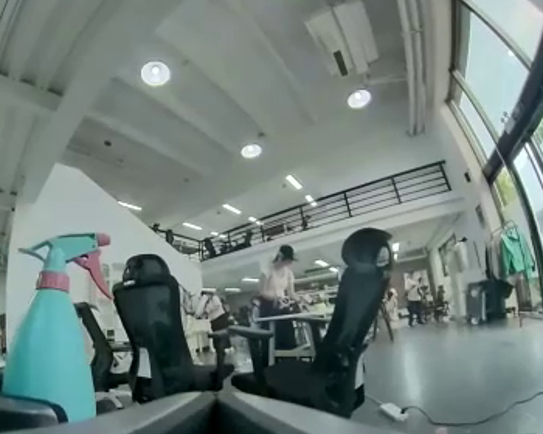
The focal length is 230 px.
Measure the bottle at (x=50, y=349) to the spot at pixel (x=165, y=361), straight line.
1.099 m

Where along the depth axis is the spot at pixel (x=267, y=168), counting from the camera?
7.507 m

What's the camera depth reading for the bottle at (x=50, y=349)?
0.102 m

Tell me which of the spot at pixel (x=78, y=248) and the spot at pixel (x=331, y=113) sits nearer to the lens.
the spot at pixel (x=78, y=248)

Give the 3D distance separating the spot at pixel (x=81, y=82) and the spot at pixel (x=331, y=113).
6.019 m

